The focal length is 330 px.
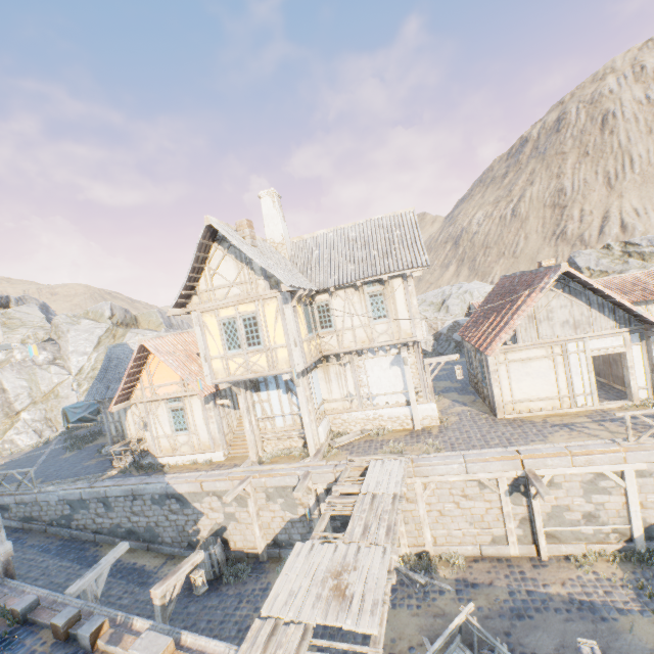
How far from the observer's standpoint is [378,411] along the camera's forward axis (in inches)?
602

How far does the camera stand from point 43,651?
7.00m

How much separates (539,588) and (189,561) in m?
10.2

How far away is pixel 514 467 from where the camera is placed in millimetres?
10758

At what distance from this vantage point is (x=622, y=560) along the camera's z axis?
10.0m

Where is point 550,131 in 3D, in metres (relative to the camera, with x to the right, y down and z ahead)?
(50.91, -44.62, 74.56)

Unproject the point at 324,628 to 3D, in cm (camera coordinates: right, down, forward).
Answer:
(-8, 900, 975)

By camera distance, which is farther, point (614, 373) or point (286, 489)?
point (614, 373)

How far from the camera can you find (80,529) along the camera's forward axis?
605 inches

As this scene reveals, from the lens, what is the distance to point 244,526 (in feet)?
43.9

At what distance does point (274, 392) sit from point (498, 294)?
13.0 meters

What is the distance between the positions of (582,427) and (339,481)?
9.15 m

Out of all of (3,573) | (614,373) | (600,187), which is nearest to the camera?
(3,573)

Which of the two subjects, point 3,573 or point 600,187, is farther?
point 600,187

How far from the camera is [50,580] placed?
13.0 meters

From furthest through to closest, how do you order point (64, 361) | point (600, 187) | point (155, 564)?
point (600, 187), point (64, 361), point (155, 564)

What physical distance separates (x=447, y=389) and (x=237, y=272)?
46.0ft

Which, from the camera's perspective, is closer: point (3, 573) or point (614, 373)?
point (3, 573)

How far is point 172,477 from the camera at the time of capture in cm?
1424

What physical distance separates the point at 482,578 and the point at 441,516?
6.43 ft

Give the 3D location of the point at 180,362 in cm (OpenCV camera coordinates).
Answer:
(-678, 163, 1511)

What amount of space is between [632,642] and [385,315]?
37.7 ft

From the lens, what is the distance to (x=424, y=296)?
38469 mm
